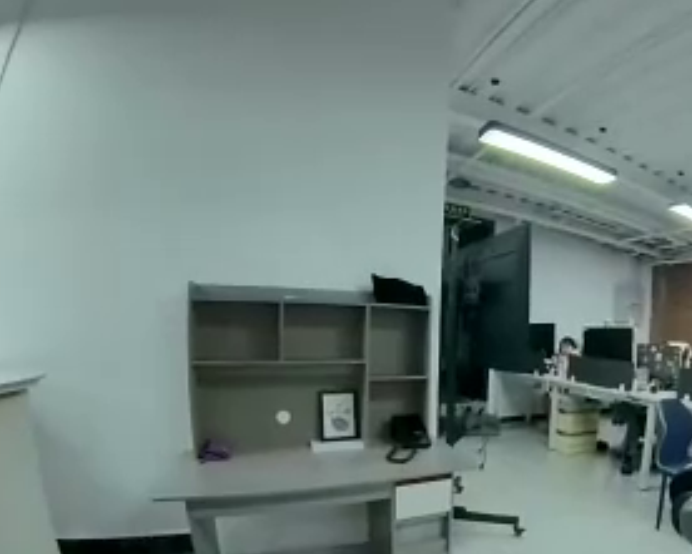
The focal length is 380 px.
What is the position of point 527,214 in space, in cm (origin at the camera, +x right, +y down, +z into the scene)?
(212.3, -84.8, 430.2)

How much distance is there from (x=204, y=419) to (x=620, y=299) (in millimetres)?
5459

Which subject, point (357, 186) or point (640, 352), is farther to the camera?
point (640, 352)

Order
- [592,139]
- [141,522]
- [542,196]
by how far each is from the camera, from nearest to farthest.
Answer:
[141,522], [592,139], [542,196]

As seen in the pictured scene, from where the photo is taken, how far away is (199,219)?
148.3cm

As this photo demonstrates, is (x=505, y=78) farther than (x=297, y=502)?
Yes

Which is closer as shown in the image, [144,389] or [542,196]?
[144,389]

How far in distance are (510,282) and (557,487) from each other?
1.835 metres

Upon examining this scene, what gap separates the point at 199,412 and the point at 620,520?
245.2 centimetres

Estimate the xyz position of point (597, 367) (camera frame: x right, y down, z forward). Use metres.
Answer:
(2.151, 0.711, 2.711)

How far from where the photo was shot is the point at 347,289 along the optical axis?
1.555 m

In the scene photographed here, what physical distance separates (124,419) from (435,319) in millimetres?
1256

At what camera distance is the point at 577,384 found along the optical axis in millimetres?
2895

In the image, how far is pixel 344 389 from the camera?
1500 millimetres

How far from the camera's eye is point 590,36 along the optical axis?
183.2 centimetres

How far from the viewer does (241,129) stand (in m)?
1.551

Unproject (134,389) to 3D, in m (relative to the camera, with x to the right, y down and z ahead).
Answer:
(-0.795, 0.367, 1.363)

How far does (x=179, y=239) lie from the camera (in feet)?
4.793

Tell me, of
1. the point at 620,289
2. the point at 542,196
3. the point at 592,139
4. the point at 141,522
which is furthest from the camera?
the point at 620,289

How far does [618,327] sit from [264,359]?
2.822 m

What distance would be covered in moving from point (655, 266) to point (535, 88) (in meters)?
4.292

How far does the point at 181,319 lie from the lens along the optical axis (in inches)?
56.20

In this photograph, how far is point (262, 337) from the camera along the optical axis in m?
1.463
